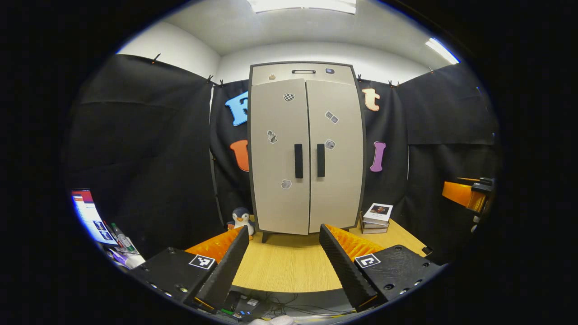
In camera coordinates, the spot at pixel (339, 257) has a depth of 9 centimetres.
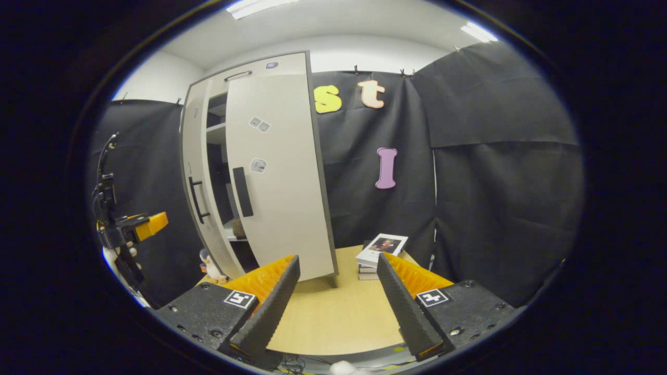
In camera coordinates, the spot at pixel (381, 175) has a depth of 108 centimetres.
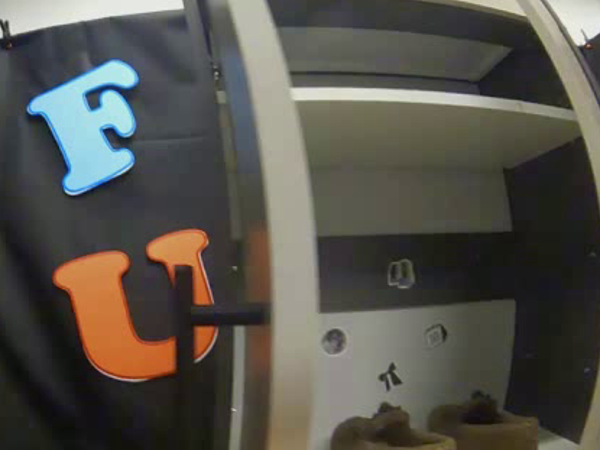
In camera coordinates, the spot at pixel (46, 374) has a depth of 83 centimetres.
